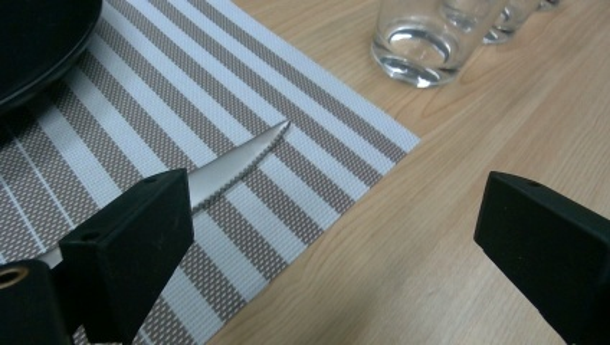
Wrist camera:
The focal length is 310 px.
Input: Judging from the image, how far is the black plate seen at (35, 35) from the knife seen at (238, 160)? Reply in plain English.
Output: The distance is about 0.151 m.
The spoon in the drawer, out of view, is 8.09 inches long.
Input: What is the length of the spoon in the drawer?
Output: The spoon in the drawer is 8.09 inches long.
Input: Tell me: point (584, 55) or the knife seen at (238, 160), which is nearer the camera? Reply in plain English.
Output: The knife seen at (238, 160), it seems.
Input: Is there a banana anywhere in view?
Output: No, there isn't.
Input: From where this photo was taken, how far away is the black plate seen at (35, 35)? Reply in plain English.
Output: Looks like 0.186 m.
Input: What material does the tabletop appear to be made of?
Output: Light wood.
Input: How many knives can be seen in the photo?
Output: There is one knife.
